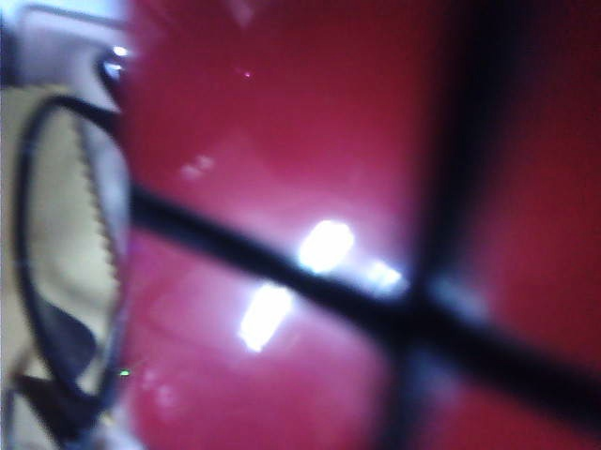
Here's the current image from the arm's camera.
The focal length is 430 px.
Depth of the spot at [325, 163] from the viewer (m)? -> Approx. 0.081 metres
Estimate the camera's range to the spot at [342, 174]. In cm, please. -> Approx. 8.0 centimetres
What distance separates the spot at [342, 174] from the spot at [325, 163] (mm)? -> Approx. 4 millimetres
